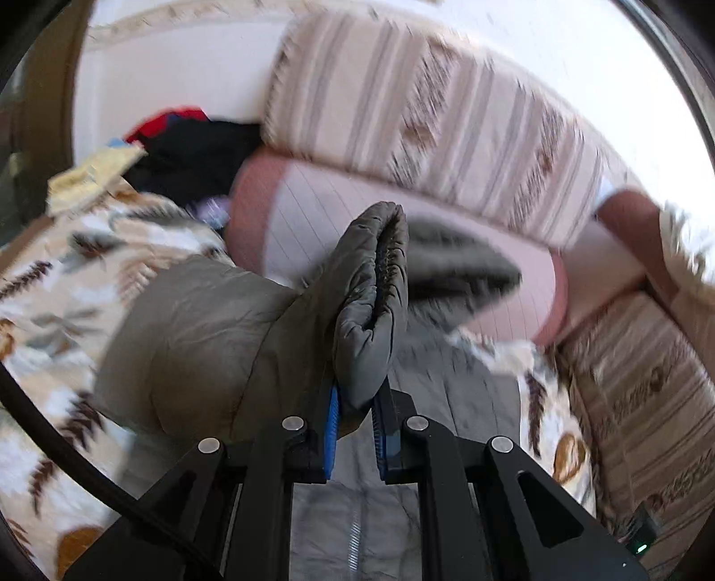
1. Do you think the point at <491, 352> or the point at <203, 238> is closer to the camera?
point at <203, 238>
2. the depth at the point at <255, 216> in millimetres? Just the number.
454
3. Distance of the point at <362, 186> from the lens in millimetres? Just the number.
466
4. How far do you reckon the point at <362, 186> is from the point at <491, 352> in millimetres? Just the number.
426
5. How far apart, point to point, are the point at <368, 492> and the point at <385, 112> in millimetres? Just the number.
547
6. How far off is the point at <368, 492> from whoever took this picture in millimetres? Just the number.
251
